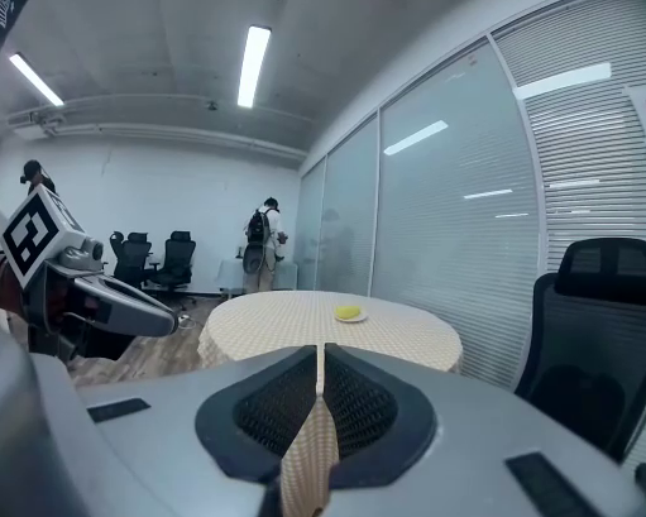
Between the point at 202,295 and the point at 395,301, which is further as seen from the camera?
the point at 202,295

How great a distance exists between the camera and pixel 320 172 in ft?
8.555

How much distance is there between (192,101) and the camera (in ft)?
6.833

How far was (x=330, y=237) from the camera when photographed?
7.205 feet

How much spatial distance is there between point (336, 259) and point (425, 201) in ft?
3.691

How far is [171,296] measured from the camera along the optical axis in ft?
8.673

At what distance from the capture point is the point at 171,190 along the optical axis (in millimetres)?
2653

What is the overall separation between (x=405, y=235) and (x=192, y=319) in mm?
2479

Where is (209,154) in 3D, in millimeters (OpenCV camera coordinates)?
(-2052, -1862, 2860)

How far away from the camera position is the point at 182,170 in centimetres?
269.7

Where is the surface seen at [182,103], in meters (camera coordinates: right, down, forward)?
(-2.222, -2.451, 2.058)

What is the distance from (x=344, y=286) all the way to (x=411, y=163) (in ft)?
4.000

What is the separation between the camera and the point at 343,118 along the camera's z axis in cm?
203.9

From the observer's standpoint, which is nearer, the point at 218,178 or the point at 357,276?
the point at 357,276

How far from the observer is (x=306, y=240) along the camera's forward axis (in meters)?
2.865

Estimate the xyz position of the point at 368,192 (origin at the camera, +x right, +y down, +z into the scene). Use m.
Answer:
(0.403, -0.578, 1.602)

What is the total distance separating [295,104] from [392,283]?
120.63 inches

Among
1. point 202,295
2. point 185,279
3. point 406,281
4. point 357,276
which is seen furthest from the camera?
point 202,295

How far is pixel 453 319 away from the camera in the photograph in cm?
87.5

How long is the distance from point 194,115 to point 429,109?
352.7 centimetres

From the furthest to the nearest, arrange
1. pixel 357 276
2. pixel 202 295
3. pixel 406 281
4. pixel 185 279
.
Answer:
1. pixel 202 295
2. pixel 185 279
3. pixel 357 276
4. pixel 406 281

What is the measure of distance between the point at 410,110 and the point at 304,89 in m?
1.953

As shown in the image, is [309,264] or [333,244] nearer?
[333,244]
